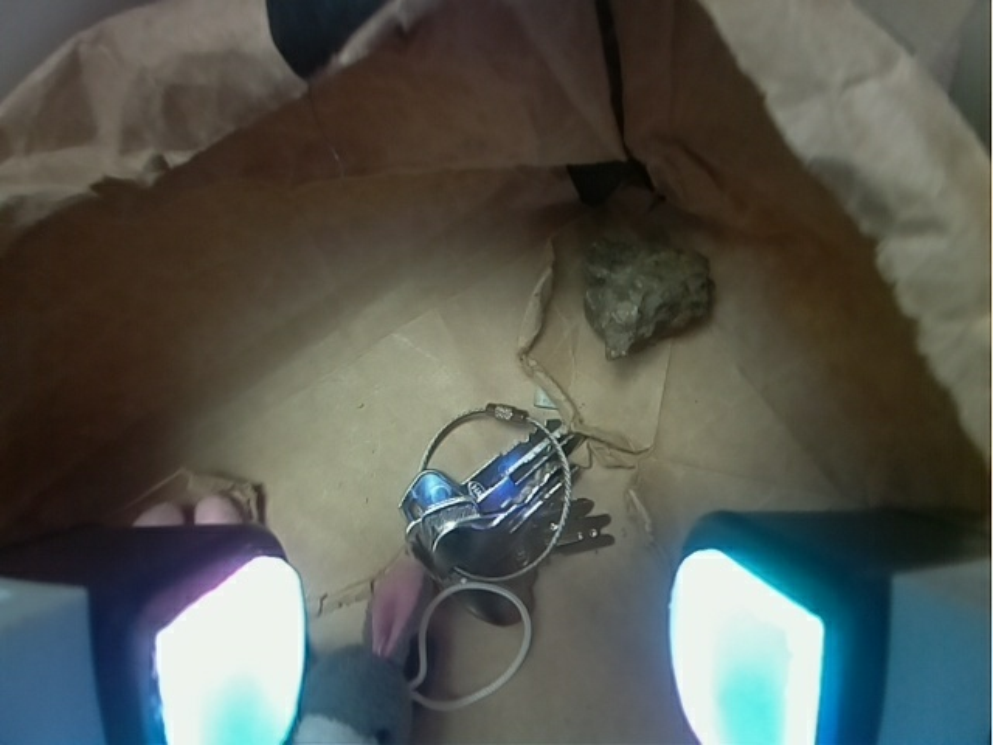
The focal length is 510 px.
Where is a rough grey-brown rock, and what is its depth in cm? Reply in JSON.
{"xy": [647, 291], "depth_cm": 13.0}
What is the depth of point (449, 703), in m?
0.138
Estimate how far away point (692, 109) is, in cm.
8.2
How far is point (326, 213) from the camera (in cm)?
14.6
